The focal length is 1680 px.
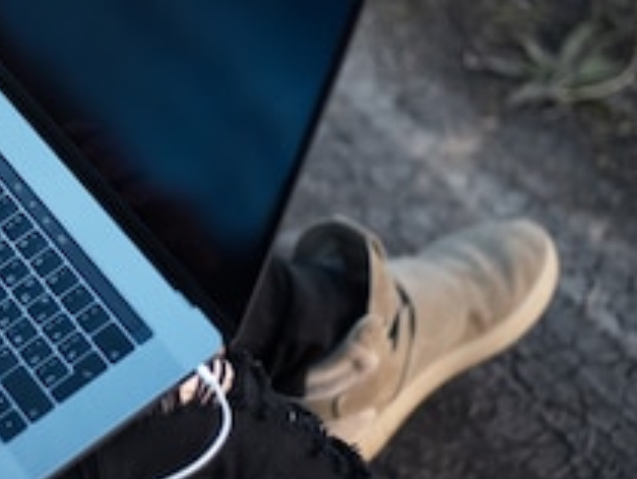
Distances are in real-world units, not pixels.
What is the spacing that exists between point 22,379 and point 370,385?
110 centimetres

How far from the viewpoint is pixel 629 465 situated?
354 cm

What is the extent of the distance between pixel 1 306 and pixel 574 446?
1560 millimetres

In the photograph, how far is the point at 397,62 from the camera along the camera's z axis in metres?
4.34

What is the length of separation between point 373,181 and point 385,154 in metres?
0.10

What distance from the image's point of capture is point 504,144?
4192mm

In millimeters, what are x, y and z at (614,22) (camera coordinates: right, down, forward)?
(744, -552, 4428)

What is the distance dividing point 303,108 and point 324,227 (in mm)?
1225

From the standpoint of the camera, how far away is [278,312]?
3.15m

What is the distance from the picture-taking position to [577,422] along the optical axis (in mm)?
3612

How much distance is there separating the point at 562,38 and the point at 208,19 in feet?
7.42

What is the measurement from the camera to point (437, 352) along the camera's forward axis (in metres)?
3.46

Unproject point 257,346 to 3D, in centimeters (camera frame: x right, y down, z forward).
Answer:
(-11, 20, 314)

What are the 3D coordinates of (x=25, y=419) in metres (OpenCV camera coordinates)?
(-0.39, 0.24, 2.25)

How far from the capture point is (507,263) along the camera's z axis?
3572mm

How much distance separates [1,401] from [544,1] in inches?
101

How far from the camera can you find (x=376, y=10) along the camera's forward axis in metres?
4.44

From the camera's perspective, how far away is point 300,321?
3.14m
